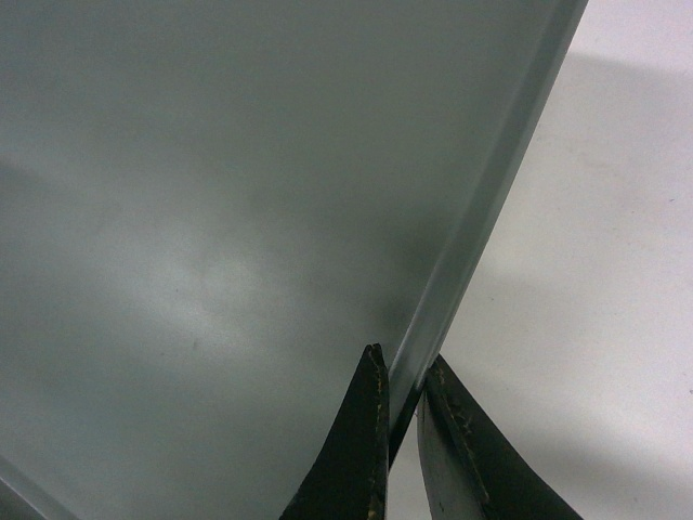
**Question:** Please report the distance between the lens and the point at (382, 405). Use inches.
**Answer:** It's about 3in away.

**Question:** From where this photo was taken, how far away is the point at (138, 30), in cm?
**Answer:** Its depth is about 15cm.

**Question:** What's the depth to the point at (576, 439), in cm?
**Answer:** Maybe 16cm.

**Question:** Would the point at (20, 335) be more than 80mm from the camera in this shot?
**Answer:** yep

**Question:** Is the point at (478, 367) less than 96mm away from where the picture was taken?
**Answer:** nope

